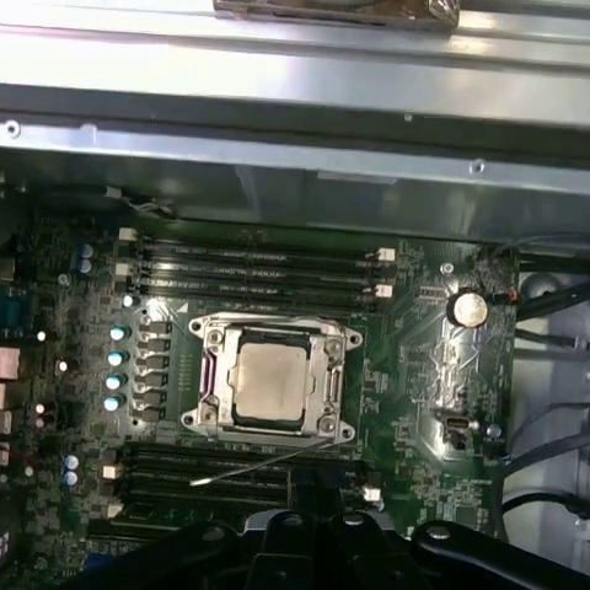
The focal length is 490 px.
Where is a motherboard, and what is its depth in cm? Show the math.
Pixel: (200, 359)
Opposite edges: (9, 400), (506, 418)
Apparent span = √((506 - 9)² + (418 - 400)²) = 497 px
Physical span ≈ 29.3 cm
Distance from the camera = focal length · physical span / apparent span = 490 · 29.3 / 497 = 28.9 cm
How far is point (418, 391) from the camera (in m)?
0.293
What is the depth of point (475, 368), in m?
0.294
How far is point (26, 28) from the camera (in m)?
0.319
